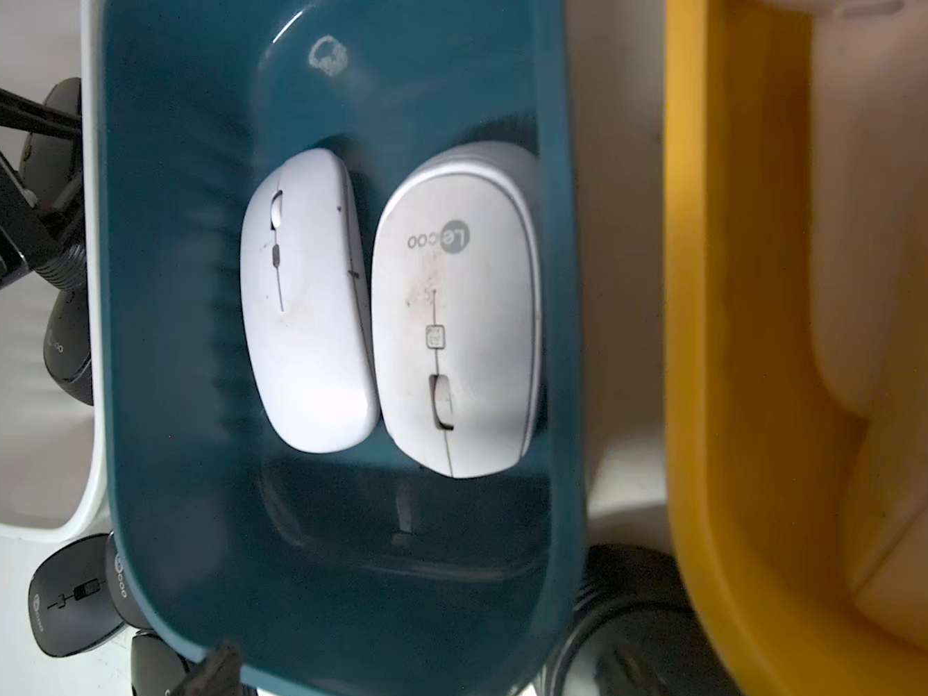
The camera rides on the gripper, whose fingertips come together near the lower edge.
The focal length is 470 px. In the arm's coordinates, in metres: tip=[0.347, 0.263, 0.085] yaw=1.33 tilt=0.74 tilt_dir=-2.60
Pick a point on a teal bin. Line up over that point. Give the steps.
Teal bin: at (190, 351)
Going straight down, the gripper lands at: (523, 585)
Error right in the image ≈ -0.128 m
Error up in the image ≈ 0.073 m
Image right, in the arm's axes = (cos(yaw), sin(yaw)) = (cos(1.33), sin(1.33)) = (0.238, 0.971)
Image up, in the arm's axes = (-sin(yaw), cos(yaw)) = (-0.971, 0.238)
Move = error right * image right + error up * image up = -0.128 * (0.238, 0.971) + 0.073 * (-0.971, 0.238) = (-0.101, -0.107) m
New position = tip + move = (0.347, 0.263) + (-0.101, -0.107) = (0.246, 0.156) m
Length of the move = sqrt((-0.101)^2 + (-0.107)^2) = 0.147 m
Already lined up (within 0.02 m)? 0.147 >= 0.02, so no
